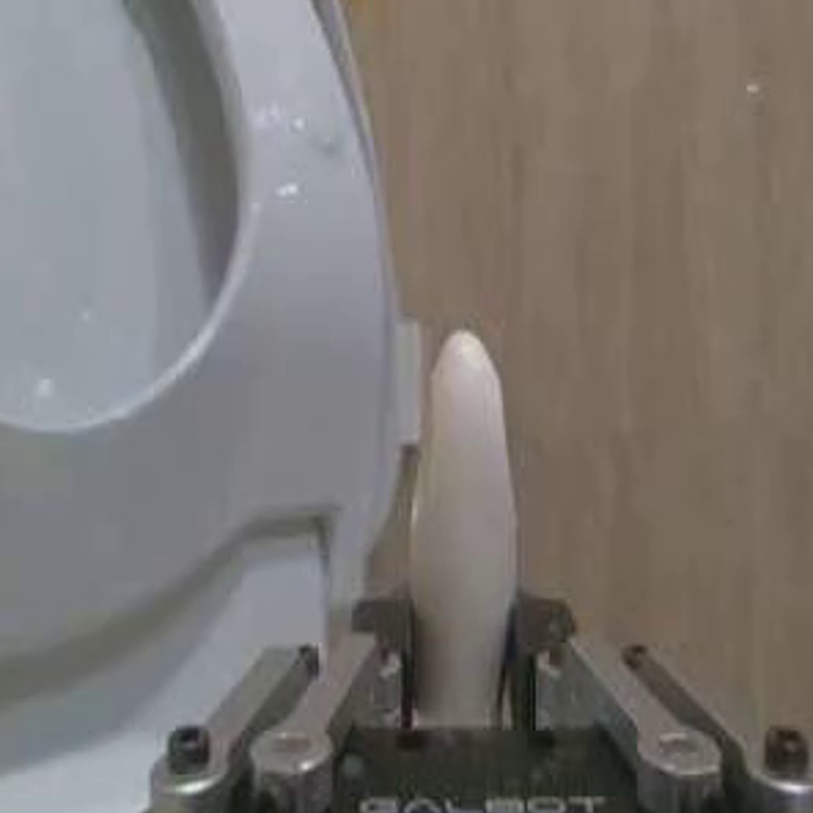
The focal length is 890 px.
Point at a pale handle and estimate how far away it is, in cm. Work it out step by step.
Pixel: (462, 525)
Edges: (410, 528), (517, 528)
Apparent span = 517 - 410 = 107 px
Actual span ≈ 2.4 cm
Distance from the camera = focal length · actual span / apparent span = 890 · 2.4 / 107 = 20.0 cm
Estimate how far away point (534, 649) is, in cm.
18.3
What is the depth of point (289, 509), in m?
0.45
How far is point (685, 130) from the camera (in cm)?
70.0
